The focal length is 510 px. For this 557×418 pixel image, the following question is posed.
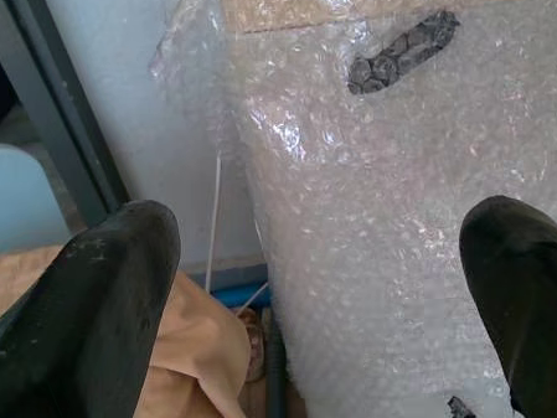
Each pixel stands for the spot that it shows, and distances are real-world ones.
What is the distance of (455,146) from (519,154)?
32mm

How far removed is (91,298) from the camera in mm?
66

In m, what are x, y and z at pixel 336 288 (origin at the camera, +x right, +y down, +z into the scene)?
(0.036, 0.049, 0.313)

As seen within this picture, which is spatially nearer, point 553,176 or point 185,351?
point 553,176

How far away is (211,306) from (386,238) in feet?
0.44

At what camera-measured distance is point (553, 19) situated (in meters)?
0.22

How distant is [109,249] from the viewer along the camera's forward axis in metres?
0.08

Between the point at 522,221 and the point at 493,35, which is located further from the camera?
the point at 493,35

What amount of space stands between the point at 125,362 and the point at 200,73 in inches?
8.44

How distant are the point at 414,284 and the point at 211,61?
0.17 m

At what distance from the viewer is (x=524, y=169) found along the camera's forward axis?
0.26 m

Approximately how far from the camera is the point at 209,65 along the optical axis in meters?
0.26

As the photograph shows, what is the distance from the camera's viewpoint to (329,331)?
0.34m

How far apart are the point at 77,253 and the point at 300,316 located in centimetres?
28.4

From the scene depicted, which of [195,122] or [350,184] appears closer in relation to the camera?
[350,184]

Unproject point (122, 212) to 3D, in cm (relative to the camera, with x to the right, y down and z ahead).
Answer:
(-2.9, 0.1, 9.3)

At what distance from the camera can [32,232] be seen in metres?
0.51

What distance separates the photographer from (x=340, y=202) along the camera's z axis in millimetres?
276

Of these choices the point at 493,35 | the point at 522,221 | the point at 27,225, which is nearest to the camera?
the point at 522,221

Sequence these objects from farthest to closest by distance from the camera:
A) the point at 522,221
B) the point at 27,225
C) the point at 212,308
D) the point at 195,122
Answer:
the point at 27,225, the point at 212,308, the point at 195,122, the point at 522,221

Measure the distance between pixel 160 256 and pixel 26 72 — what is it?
81.0 cm

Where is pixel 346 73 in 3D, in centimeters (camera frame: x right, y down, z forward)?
(3.3, -6.4, 23.8)

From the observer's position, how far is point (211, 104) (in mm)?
285
